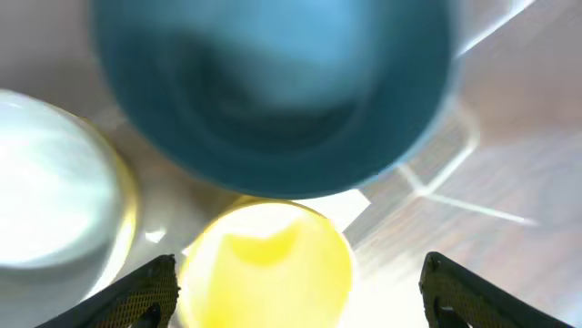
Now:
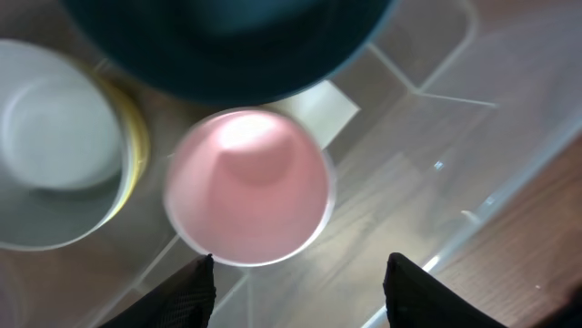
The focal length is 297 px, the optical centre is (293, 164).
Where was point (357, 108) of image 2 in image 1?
[369, 203]
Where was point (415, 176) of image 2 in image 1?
hidden
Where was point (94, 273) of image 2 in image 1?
out of view
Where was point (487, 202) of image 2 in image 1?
hidden
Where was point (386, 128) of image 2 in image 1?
[394, 226]
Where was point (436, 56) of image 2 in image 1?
[442, 161]
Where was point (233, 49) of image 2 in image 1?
[255, 132]
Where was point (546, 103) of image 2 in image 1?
[539, 215]
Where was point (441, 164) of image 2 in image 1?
hidden
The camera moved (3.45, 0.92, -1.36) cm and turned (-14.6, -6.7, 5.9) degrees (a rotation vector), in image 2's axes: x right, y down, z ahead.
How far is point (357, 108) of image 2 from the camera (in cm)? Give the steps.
Match in image 1: (369, 203)
Lens distortion: small
Without the rotation = (369, 203) rotated by (14.6, 6.7, -5.9) degrees = (408, 117)
Shift in x = 408 - 357 = 51 px
Pixels from centre = 408 - 293 = 115 px
Depth = (focal length * move right - pixels from centre * move ahead) / shift = (297 * 3.45 - 115 * (-1.36)) / 51 = (1024.65 - (-156.4)) / 51 = 1181.05 / 51 = 23.2 cm
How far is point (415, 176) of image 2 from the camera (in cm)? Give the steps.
Match in image 1: hidden, so can't triangulate
Depth by eye: about 25.4 cm
